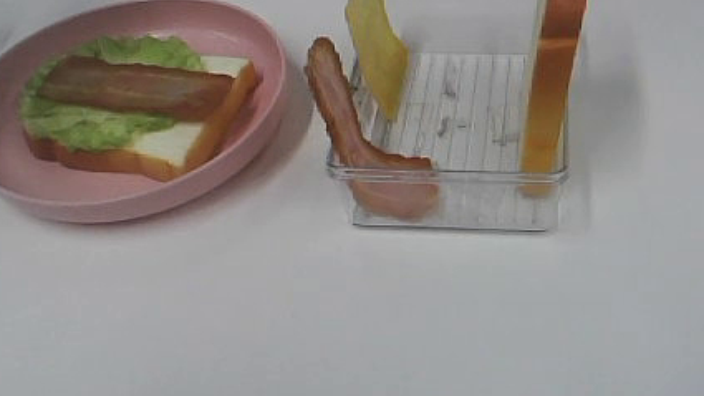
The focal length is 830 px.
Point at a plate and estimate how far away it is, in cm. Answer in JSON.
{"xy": [60, 193], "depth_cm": 50.5}
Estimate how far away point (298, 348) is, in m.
0.430
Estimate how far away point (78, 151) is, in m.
0.508
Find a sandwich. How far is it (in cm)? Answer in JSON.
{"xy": [148, 106], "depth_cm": 51.7}
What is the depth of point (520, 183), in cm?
45.2
